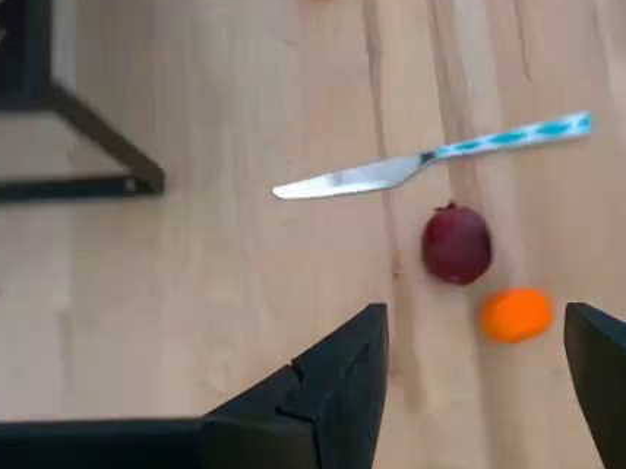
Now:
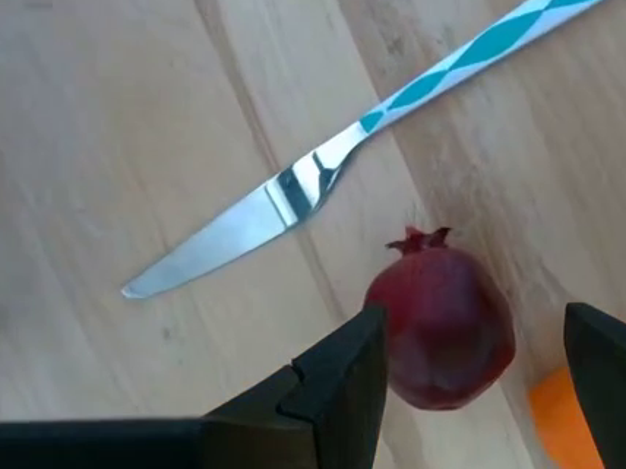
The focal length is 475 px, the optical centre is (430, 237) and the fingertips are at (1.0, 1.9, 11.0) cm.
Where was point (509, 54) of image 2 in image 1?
[512, 146]
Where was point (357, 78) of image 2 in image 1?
[437, 130]
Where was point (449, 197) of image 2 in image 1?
[466, 200]
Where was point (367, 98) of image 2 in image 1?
[440, 141]
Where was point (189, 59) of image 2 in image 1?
[355, 90]
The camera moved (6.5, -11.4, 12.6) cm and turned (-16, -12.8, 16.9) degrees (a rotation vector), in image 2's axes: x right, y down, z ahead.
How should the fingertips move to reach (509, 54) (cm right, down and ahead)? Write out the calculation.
Same point in image 1: (512, 146)
Lens distortion: small
With the camera's turn undone = (512, 146) rotated by (16, 12.8, -16.9) degrees = (584, -55)
Shift in y = -55 - 54 = -109 px
Pixels from centre = -55 - 237 = -292 px
Depth = (focal length * move down - pixels from centre * move ahead) / shift = (475 * (-11.4) - (-292) * 12.6) / (-109) = (-5415 - (-3679.2)) / (-109) = -1735.8 / (-109) = 15.9 cm
Right of the camera = (x - centre x) * depth / focal length = (509 - 430) * 15.9 / 475 = 2.6 cm
Down from the camera = (y - centre y) * depth / focal length = (54 - 237) * 15.9 / 475 = -6.1 cm
Offset = (right, down, depth) - fingertips = (2.6, -6.1, 15.9) - (1.0, 1.9, 11.0) = (1.6, -8.0, 4.9) cm
Between the fingers? no
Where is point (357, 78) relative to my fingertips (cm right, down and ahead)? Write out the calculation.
Same point in image 1: (437, 130)
Lens distortion: small
With the camera's turn undone = (437, 130) rotated by (16, 12.8, -16.9) degrees = (494, -40)
Shift in x = 494 - 357 = 137 px
Pixels from centre = 494 - 430 = 64 px
Depth = (focal length * move right - pixels from centre * move ahead) / shift = (475 * 6.5 - 64 * 12.6) / 137 = (3087.5 - 806.4) / 137 = 2281.1 / 137 = 16.7 cm
Right of the camera = (x - centre x) * depth / focal length = (357 - 430) * 16.7 / 475 = -2.6 cm
Down from the camera = (y - centre y) * depth / focal length = (78 - 237) * 16.7 / 475 = -5.6 cm
Offset = (right, down, depth) - fingertips = (-2.6, -5.6, 16.7) - (1.0, 1.9, 11.0) = (-3.6, -7.5, 5.7) cm
Between the fingers? no
